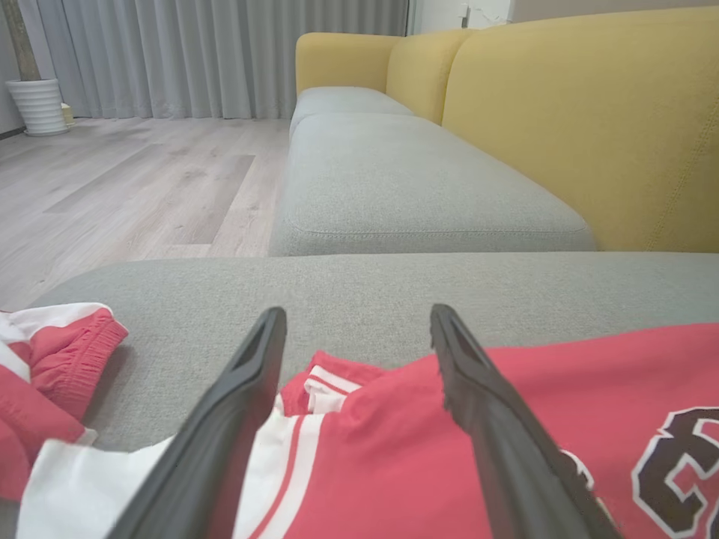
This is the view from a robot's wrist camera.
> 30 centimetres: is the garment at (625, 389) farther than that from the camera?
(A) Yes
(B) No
(B)
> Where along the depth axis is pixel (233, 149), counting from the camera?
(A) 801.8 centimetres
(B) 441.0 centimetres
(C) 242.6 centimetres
(C)
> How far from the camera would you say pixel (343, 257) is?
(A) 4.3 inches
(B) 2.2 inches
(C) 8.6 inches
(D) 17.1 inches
(D)
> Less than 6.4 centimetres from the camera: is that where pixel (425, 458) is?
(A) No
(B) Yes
(A)
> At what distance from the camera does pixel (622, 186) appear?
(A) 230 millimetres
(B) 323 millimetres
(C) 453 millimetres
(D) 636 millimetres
(D)
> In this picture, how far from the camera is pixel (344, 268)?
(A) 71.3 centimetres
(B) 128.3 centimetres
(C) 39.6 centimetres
(C)
